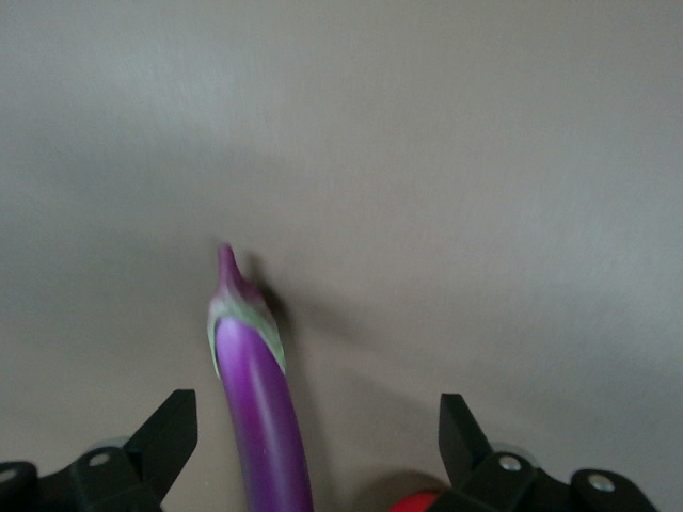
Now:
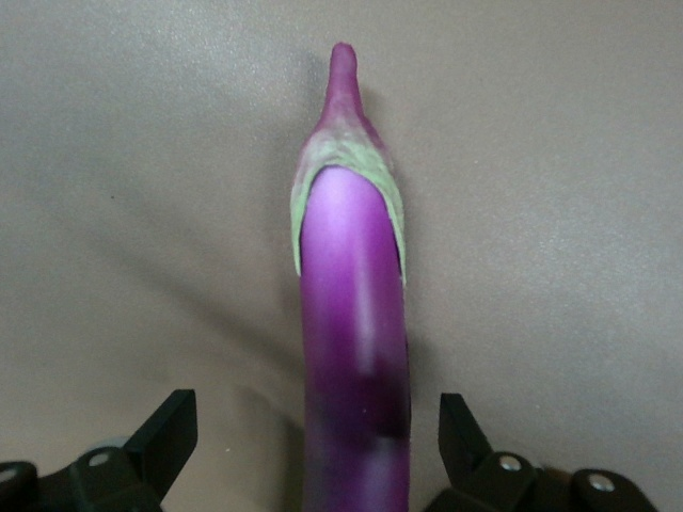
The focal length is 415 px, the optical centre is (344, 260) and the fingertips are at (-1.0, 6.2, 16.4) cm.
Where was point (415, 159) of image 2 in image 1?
[286, 288]
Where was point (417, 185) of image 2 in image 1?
[290, 303]
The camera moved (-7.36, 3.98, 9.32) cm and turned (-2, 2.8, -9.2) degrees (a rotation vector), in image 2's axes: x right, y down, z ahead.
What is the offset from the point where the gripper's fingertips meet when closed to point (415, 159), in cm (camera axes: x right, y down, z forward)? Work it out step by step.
In image 1: (286, 288)
Lens distortion: small
Without the rotation = (286, 288) rotated by (2, -2.8, 9.2) degrees = (263, 262)
Disparity in x = 263 − 415 = -152 px
Pixels from centre = 263 − 344 = -81 px
Depth = (focal length × move right − pixels from centre × move ahead) / disparity = (415 × (-7.36) − (-81) × 9.32) / (-152) = (-3054.4 − (-754.92)) / (-152) = -2299.48 / (-152) = 15.1 cm
Right of the camera = (x − centre x) × depth / focal length = (415 − 344) × 15.1 / 415 = 2.6 cm
Down from the camera = (y − centre y) × depth / focal length = (159 − 260) × 15.1 / 415 = -3.7 cm
From the fingertips = (right, down, depth) − fingertips = (2.6, -3.7, 15.1) − (-1.0, 6.2, 16.4) = (3.6, -9.9, -1.3) cm
Between the fingers? no
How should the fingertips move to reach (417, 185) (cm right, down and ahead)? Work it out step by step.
In image 1: (290, 303)
Lens distortion: small
Without the rotation = (290, 303) rotated by (2, -2.8, 9.2) degrees = (264, 278)
Disparity in x = 264 − 417 = -153 px
Pixels from centre = 264 − 344 = -80 px
Depth = (focal length × move right − pixels from centre × move ahead) / disparity = (415 × (-7.36) − (-80) × 9.32) / (-153) = (-3054.4 − (-745.6)) / (-153) = -2308.8 / (-153) = 15.1 cm
Right of the camera = (x − centre x) × depth / focal length = (417 − 344) × 15.1 / 415 = 2.7 cm
Down from the camera = (y − centre y) × depth / focal length = (185 − 260) × 15.1 / 415 = -2.7 cm
From the fingertips = (right, down, depth) − fingertips = (2.7, -2.7, 15.1) − (-1.0, 6.2, 16.4) = (3.7, -8.9, -1.3) cm
Between the fingers? no
